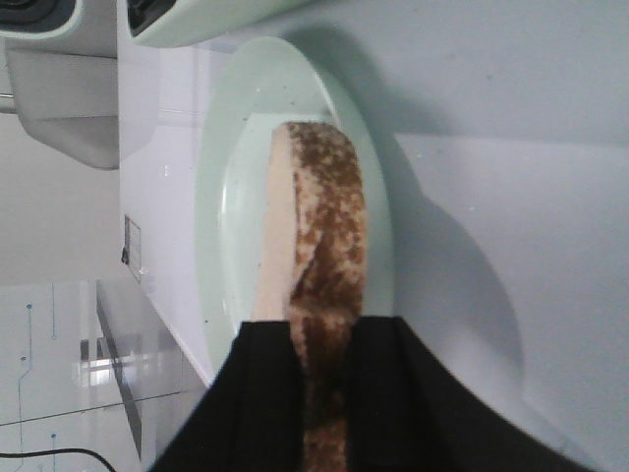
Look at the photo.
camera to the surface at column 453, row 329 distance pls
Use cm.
Approximately 14.0cm.
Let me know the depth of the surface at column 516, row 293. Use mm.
Approximately 124mm.
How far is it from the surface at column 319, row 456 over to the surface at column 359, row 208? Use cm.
Approximately 5.4cm.
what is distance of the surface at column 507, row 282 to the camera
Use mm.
Approximately 125mm.
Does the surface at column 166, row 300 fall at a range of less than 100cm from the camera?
Yes.
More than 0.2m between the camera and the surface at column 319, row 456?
No.
